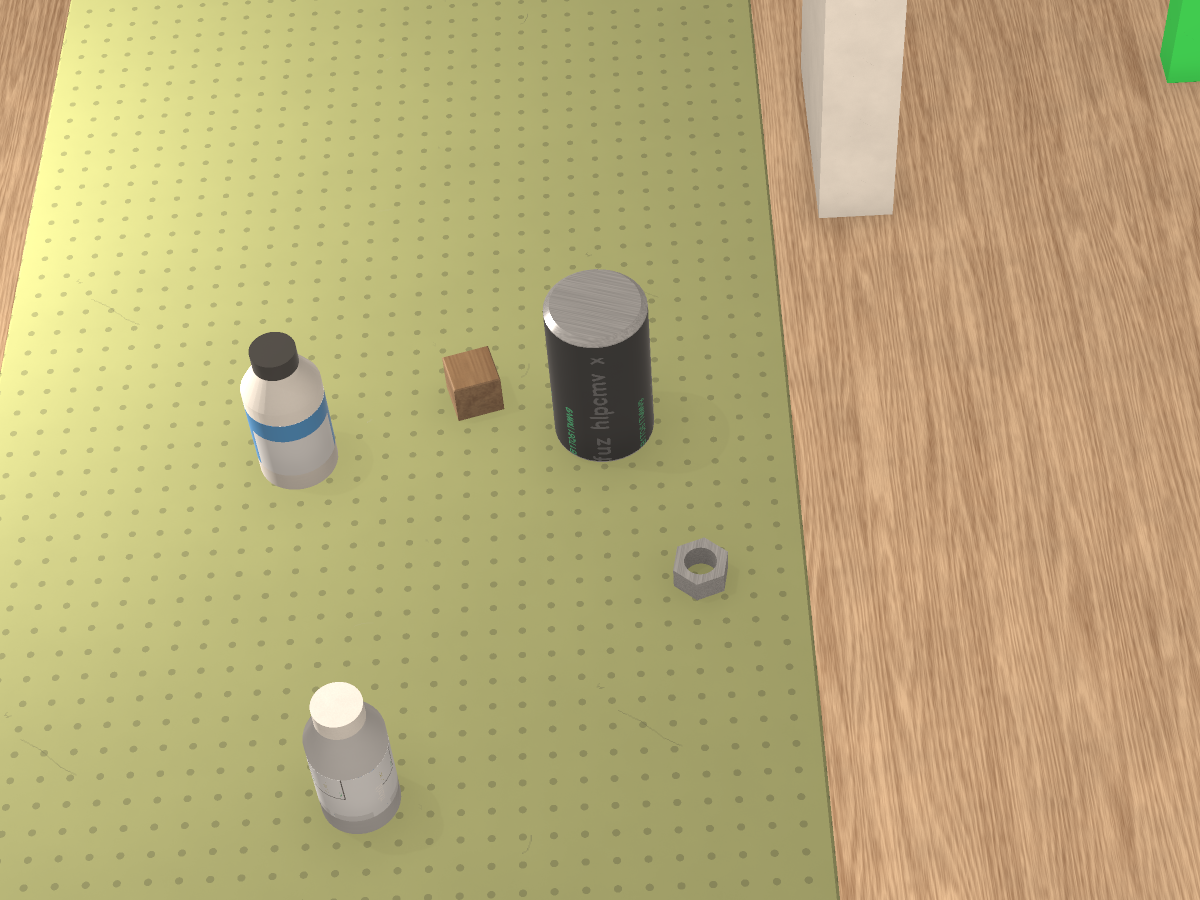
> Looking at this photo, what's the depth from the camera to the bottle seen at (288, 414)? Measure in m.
About 1.43 metres.
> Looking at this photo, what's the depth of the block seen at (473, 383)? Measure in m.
About 1.50 metres.
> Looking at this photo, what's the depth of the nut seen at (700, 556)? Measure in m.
About 1.43 metres.
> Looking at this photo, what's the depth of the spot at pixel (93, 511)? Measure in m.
About 1.49 metres.
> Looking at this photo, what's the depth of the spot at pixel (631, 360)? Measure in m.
About 1.42 metres.
